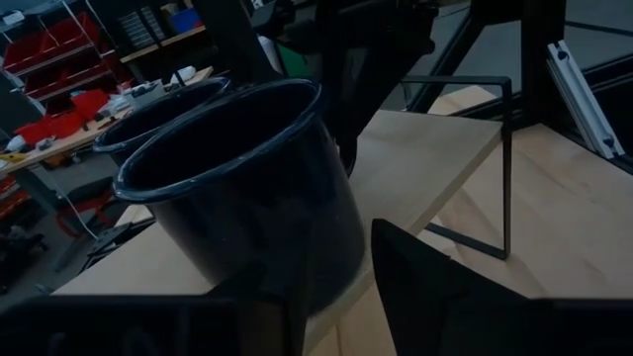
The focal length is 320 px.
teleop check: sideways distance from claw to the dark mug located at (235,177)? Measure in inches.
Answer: About 1.5 in left, I think.
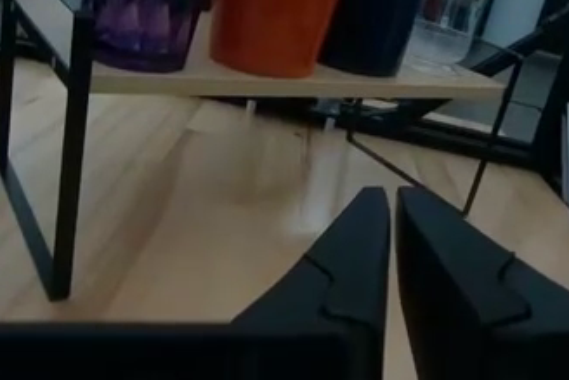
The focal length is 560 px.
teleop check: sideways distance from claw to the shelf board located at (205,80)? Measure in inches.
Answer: About 3.8 in left, I think.
